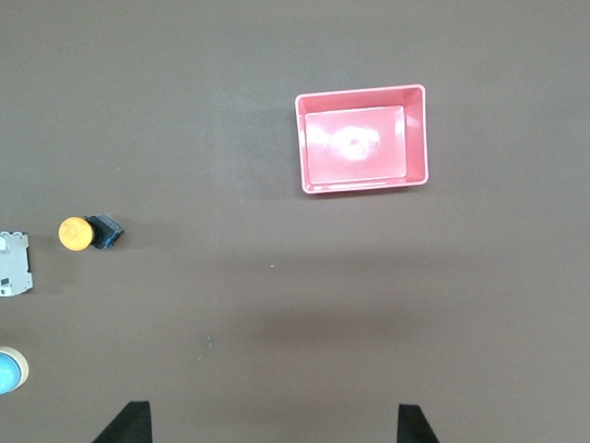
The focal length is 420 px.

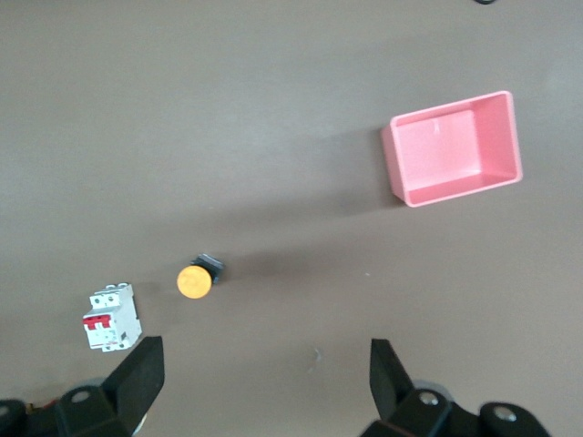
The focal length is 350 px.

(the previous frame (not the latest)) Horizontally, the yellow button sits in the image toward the left.
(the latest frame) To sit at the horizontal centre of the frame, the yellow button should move right.
